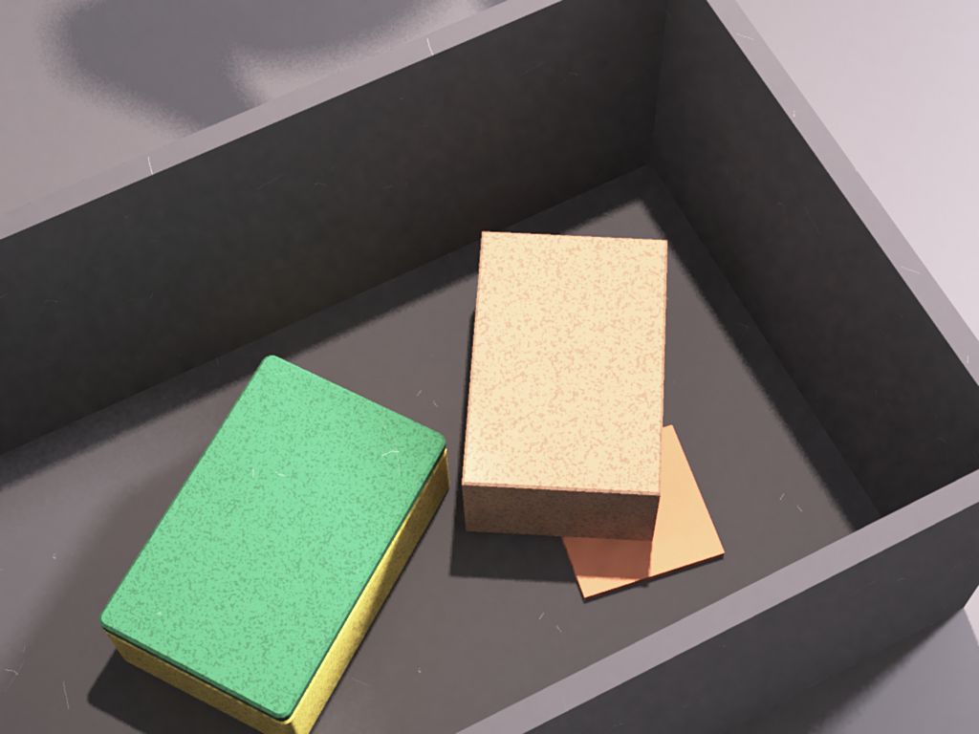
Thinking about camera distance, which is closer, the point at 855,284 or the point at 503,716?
the point at 503,716

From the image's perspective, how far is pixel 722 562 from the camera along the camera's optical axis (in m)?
0.583

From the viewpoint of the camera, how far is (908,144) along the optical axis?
0.656 meters

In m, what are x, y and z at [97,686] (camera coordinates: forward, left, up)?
(0.568, 0.124, -0.101)

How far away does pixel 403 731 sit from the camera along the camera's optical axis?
1.837 feet

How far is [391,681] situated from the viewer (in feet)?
1.861

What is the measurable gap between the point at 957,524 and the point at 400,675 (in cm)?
18.7

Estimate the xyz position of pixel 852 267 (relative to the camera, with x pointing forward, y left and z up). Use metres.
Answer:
(0.523, -0.106, 0.029)

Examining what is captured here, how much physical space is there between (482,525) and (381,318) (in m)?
0.089

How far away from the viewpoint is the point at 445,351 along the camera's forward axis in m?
0.619

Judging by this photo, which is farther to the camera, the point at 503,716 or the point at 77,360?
the point at 77,360

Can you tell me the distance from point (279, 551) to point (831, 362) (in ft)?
0.601

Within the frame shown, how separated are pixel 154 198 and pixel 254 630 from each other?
131 millimetres

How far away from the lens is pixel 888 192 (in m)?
0.647

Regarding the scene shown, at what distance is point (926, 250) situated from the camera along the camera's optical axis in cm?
63.6

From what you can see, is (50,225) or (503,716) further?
(50,225)

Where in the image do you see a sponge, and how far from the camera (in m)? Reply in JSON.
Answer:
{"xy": [279, 549], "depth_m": 0.548}

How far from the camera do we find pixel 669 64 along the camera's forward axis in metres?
0.590
